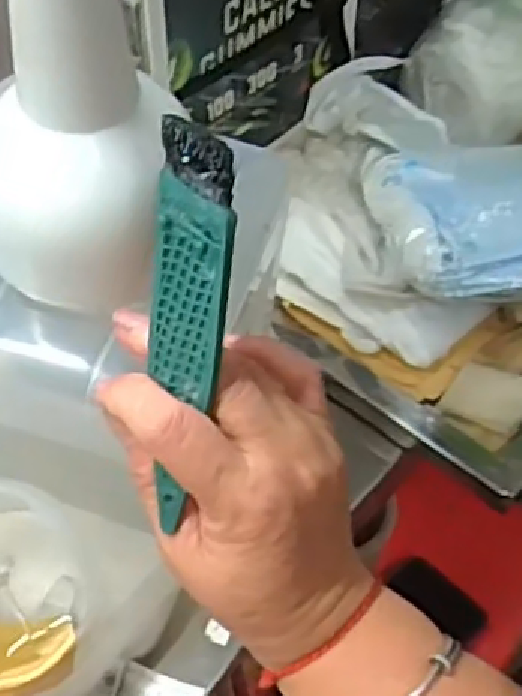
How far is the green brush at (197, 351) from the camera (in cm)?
30.6
